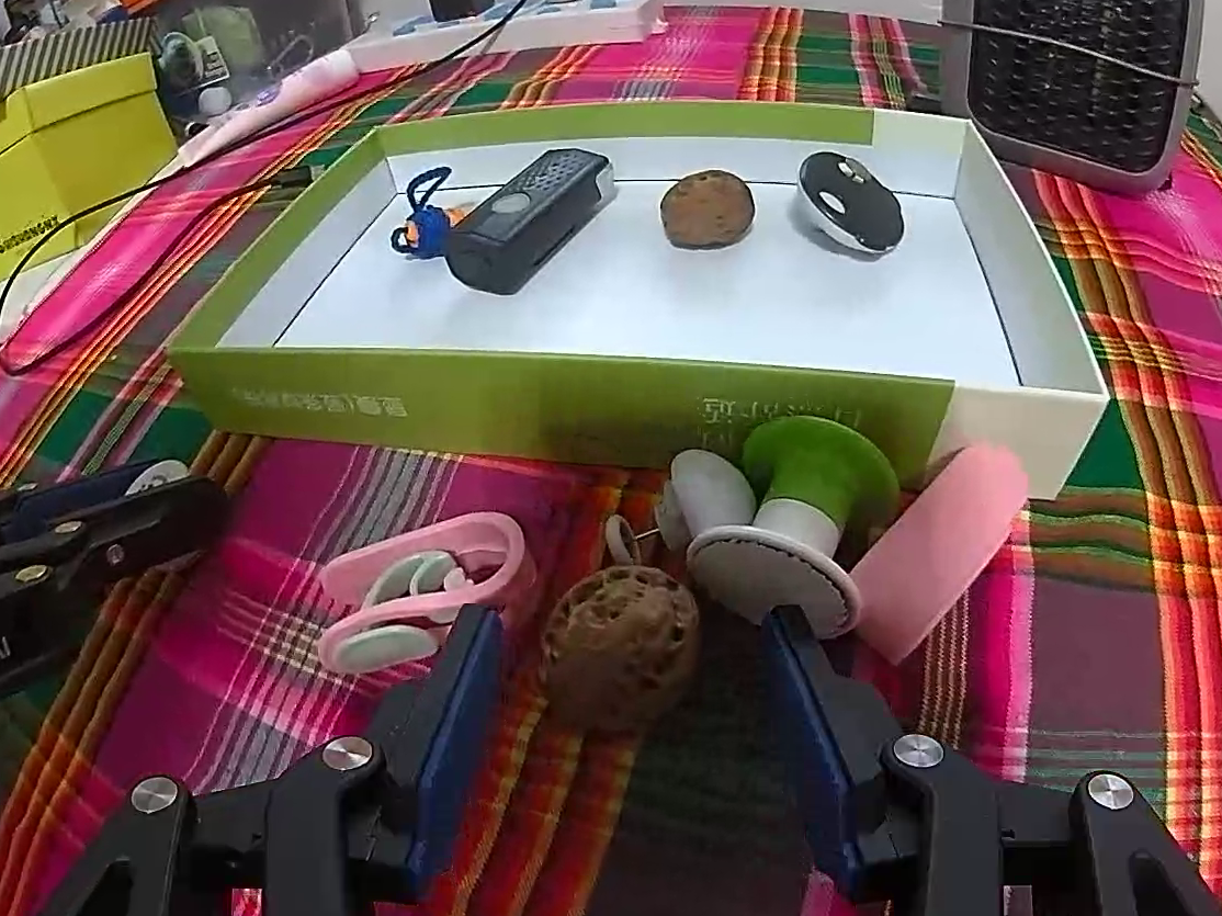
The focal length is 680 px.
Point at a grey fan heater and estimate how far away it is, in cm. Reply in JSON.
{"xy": [1070, 21], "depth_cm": 18.3}
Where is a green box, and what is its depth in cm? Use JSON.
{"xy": [887, 348], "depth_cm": 17.8}
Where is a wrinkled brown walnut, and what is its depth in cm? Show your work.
Position in the image: (619, 640)
Endpoints: (544, 649), (698, 649)
Size in pixels = 698 - 544 = 154 px
True size ≈ 2.6 cm
Depth = focal length · true size / size in pixels = 680 · 2.6 / 154 = 11.5 cm
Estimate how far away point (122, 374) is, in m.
0.226
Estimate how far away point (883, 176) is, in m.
0.227
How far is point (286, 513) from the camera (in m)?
0.166
